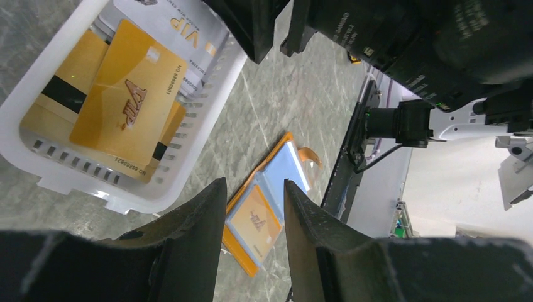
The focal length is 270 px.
hand lined up w/ the gold card at (128,103) to within 3.6 cm?
Answer: no
Tell me the sideways distance I'd have to cover to line up with the white basket at (67,171). [centimetres]
Answer: 10.0 cm to the left
Tool tip moves 10 cm along its heading. Still short of the gold card at (128,103) afterwards?
Answer: no
